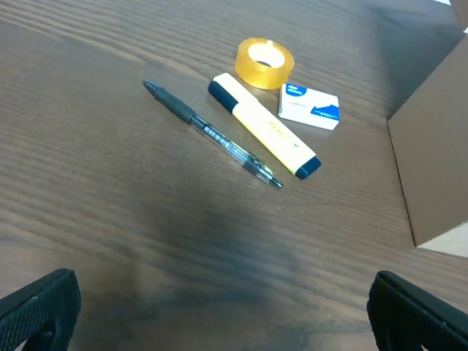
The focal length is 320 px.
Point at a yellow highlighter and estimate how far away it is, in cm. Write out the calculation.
Pixel: (272, 133)
Edges: (215, 77), (313, 172)
Size in the image = √((313 − 215)² + (172 − 77)²) = 136 px
Physical size ≈ 11.6 cm
Depth = focal length × physical size / size in the image = 320 × 11.6 / 136 = 27.3 cm
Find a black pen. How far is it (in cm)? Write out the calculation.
Pixel: (181, 110)
Edges: (144, 81), (281, 186)
Size in the image = √((281 − 144)² + (186 − 81)²) = 173 px
Physical size ≈ 14.4 cm
Depth = focal length × physical size / size in the image = 320 × 14.4 / 173 = 26.6 cm
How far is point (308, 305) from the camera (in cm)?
19.9
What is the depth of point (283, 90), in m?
0.28
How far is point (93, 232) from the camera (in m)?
0.20
